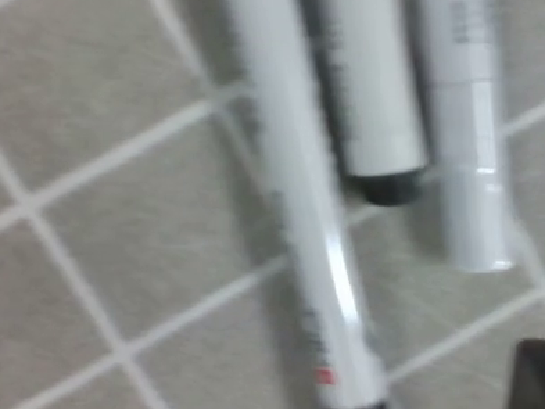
Prompt: What's the spatial distance between the all-white marker near [458, 79] and the pen near [298, 204]? No need to be exact.
Response: About 4 cm.

Prompt: How far is the thicker white marker near [358, 38] from me, looking through this camera? No need to be exact.
Response: About 17 cm.

Prompt: Work out how far the spot at pixel [4, 196] is from the thicker white marker near [358, 38]. No need to be exact.
Response: About 8 cm.

Prompt: So how far away from us is the pen near [298, 204] in this picture? No need to be exact.
Response: About 18 cm.

Prompt: If I'm looking through this camera, how far away is the spot at pixel [411, 108]? No need to be exact.
Response: About 18 cm.

